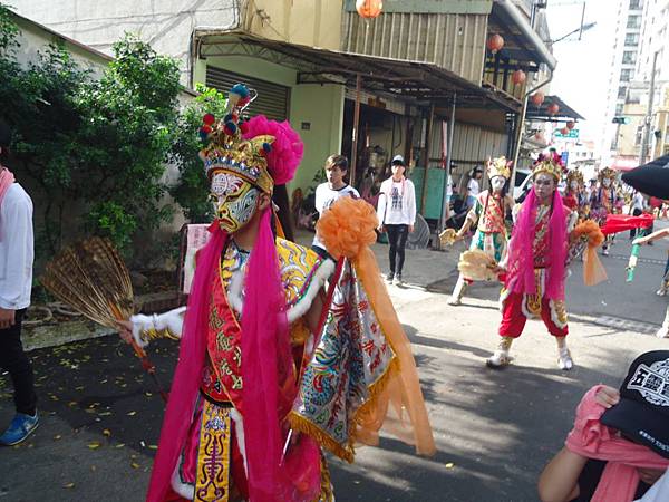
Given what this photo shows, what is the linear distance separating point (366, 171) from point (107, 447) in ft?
38.0

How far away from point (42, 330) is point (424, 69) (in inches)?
294

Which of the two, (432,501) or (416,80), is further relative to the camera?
(416,80)

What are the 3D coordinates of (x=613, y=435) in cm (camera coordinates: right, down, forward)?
(69, 45, 140)

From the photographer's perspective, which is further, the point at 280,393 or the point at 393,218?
the point at 393,218

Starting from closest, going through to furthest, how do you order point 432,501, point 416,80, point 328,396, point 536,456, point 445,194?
point 328,396 < point 432,501 < point 536,456 < point 416,80 < point 445,194

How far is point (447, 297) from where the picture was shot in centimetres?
841

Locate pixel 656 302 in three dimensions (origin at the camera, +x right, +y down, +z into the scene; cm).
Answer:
(510, 82, 902)

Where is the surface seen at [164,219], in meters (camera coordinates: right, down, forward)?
(-1.98, -0.37, 6.61)

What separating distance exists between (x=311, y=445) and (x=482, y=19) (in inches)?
488

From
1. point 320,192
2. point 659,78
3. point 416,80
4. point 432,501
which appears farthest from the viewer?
point 659,78

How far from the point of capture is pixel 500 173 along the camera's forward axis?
726cm

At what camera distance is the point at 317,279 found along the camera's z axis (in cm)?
217

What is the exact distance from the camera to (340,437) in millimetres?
2098

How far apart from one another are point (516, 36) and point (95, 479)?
15.5m

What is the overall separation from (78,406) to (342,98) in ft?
31.7

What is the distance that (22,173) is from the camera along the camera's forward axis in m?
5.77

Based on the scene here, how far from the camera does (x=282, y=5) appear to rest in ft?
34.2

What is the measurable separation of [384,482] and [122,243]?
146 inches

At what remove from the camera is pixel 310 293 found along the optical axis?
7.08ft

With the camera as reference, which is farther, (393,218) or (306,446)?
(393,218)

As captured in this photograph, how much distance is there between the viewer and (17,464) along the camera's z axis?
10.9ft

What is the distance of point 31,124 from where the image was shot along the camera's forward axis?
17.9 ft
